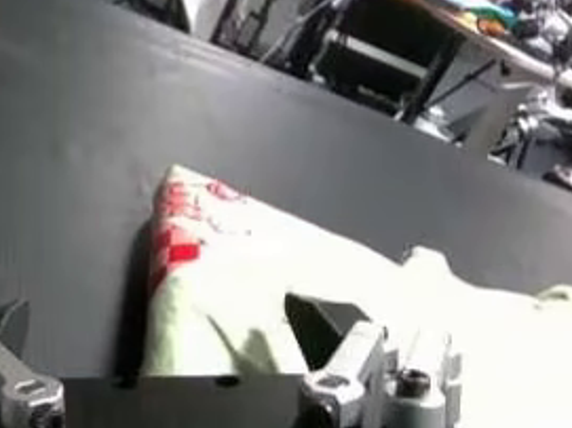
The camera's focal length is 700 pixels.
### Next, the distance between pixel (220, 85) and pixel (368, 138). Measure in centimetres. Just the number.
13.6

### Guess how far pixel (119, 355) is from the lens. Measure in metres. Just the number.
0.230

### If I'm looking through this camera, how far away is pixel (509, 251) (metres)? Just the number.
0.520

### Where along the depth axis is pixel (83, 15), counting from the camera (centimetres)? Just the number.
51.4

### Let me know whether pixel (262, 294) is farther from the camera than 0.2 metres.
Yes.

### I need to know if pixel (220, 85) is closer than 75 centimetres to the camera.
Yes.

